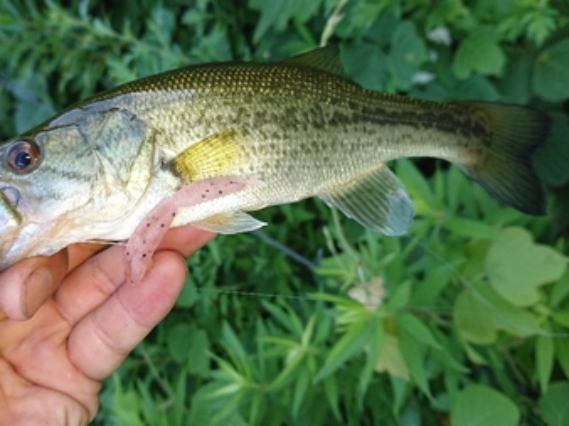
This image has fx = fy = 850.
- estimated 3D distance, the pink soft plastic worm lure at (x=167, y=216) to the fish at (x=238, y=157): 0.035 meters
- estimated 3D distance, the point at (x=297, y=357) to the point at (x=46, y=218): 0.134 meters
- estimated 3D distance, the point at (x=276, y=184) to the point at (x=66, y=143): 0.081 meters
